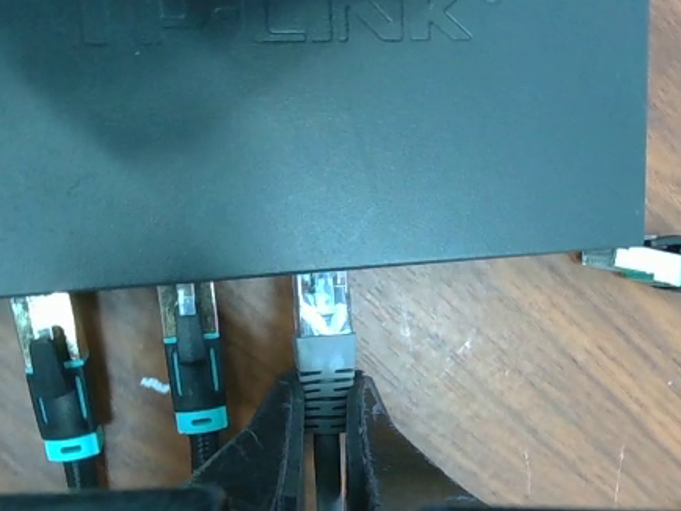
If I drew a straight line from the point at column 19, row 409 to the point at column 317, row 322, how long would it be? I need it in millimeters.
71 mm
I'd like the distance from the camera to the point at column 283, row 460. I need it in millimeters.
90 mm
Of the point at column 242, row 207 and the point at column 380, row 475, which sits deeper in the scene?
The point at column 242, row 207
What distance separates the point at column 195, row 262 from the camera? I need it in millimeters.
117 mm
